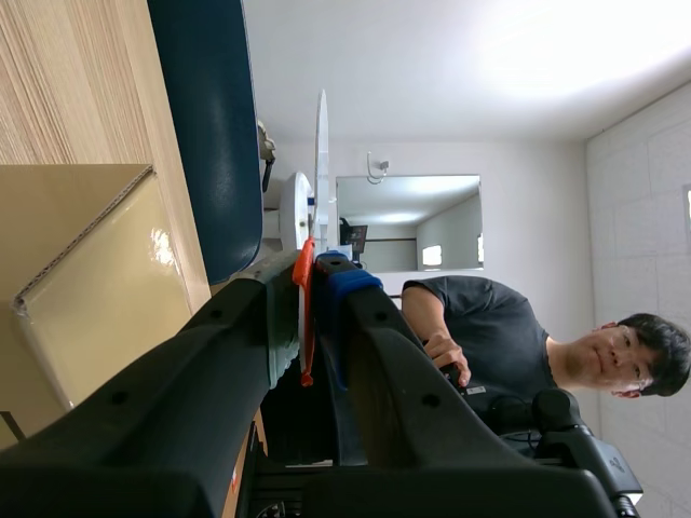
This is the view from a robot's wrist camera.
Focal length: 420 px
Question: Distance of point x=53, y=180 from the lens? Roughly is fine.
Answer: I'd say 17 centimetres.

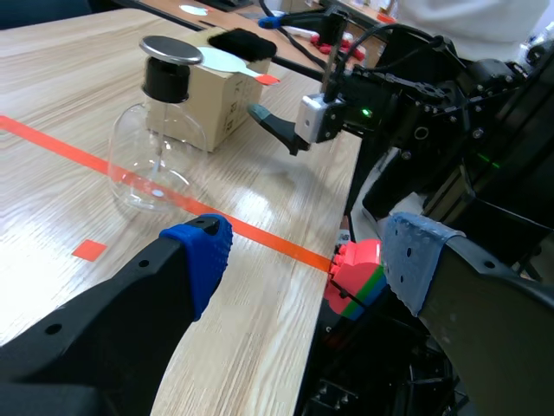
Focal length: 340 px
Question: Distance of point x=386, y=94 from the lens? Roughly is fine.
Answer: I'd say 35 centimetres.

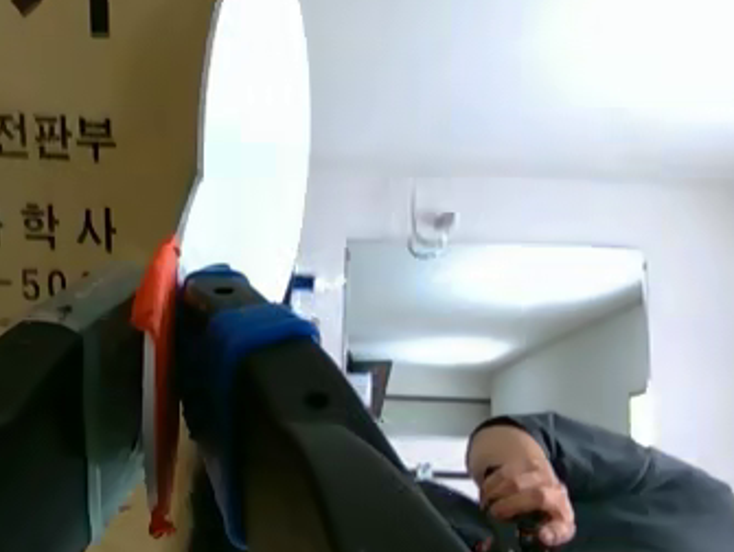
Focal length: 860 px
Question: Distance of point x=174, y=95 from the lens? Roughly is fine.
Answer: I'd say 14 centimetres.

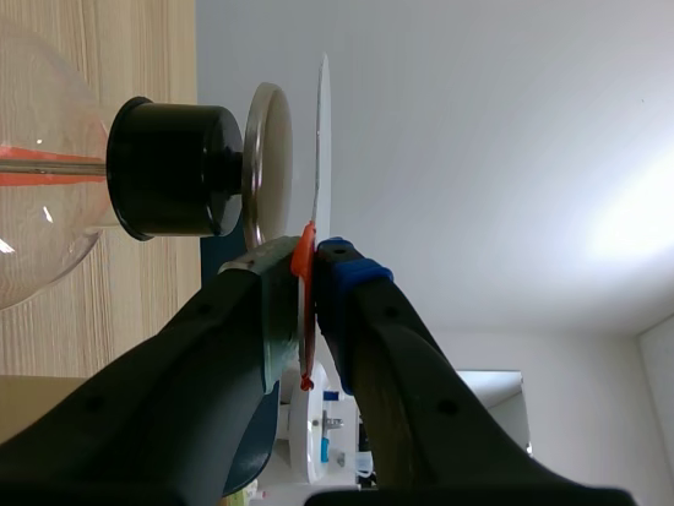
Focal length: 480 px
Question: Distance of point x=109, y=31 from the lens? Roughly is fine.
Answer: I'd say 33 centimetres.

